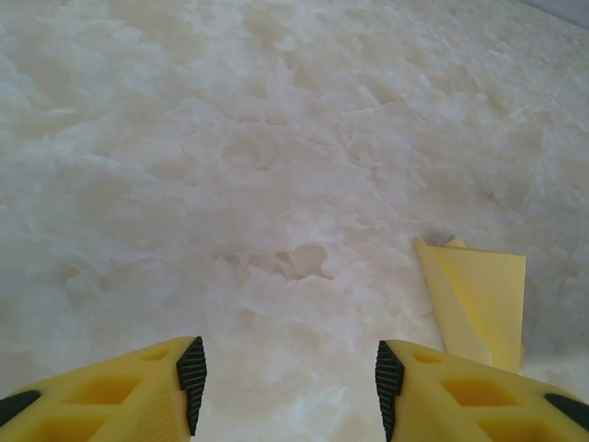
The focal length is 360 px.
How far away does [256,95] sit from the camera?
0.298 metres

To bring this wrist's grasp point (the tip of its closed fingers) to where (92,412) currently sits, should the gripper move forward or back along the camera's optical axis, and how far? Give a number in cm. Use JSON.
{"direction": "back", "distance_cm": 3.5}

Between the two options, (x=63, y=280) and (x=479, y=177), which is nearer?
(x=63, y=280)

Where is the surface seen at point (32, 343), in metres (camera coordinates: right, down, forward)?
(-0.135, 0.063, 0.188)

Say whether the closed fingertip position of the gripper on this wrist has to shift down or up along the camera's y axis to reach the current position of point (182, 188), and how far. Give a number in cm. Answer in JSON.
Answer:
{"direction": "up", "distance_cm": 5.9}

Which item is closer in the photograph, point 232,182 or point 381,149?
point 232,182

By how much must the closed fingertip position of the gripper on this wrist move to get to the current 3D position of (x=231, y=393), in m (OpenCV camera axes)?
(-0.035, 0.066, 0.120)

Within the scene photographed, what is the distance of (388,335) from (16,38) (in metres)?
0.332

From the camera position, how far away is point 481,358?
0.814 feet

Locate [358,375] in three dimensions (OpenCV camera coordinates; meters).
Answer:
(0.048, 0.103, 0.246)

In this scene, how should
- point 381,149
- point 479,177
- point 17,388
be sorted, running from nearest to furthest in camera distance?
point 17,388 → point 381,149 → point 479,177

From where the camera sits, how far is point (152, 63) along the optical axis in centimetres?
27.3

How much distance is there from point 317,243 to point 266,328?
7.3 centimetres

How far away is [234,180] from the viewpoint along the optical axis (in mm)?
264

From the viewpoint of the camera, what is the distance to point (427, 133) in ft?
1.170

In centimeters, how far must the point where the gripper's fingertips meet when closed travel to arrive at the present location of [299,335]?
15.3

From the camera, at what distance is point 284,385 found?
0.226 meters

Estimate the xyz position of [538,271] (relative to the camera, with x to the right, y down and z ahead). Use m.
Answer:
(0.242, 0.045, 0.346)

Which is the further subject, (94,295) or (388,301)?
(388,301)

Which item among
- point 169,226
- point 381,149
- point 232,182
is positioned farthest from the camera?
point 381,149

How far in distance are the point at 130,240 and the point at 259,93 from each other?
15.9 cm

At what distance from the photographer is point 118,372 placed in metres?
0.071

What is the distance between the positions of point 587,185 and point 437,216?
25.1 cm

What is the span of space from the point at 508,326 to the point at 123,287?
0.249 meters

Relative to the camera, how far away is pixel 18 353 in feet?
0.607

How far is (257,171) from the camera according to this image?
27.3cm

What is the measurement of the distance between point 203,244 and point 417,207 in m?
0.189
